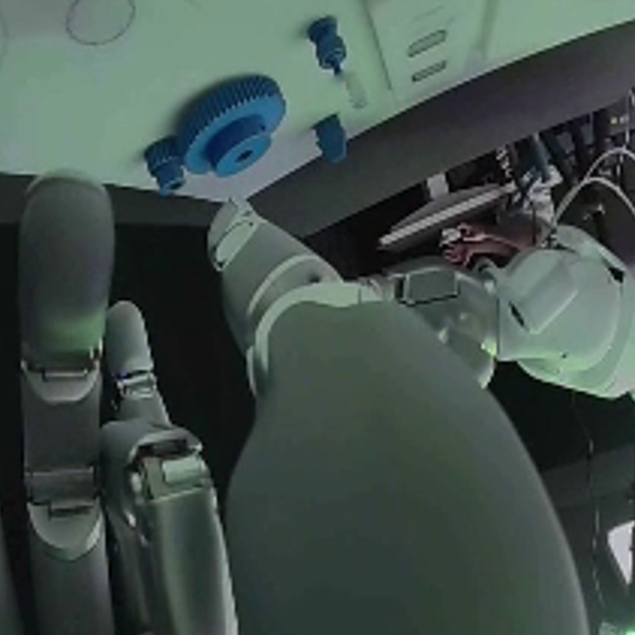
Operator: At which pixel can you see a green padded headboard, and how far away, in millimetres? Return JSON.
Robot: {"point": null, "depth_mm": null}
